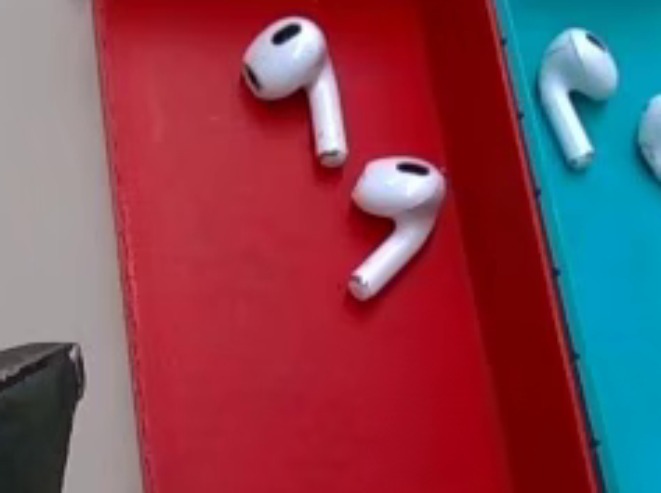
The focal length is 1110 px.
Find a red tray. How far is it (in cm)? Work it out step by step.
Pixel: (372, 466)
Edges: (121, 261), (534, 214)
Size in the image = sqrt((534 - 121)^2 + (261 - 214)^2) = 416 px
Physical size: about 7.9 cm
Distance = focal length * physical size / size in the image = 1110 * 7.9 / 416 = 21.1 cm
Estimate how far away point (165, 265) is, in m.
0.21
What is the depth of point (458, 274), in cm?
22.7
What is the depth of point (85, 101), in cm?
22.1
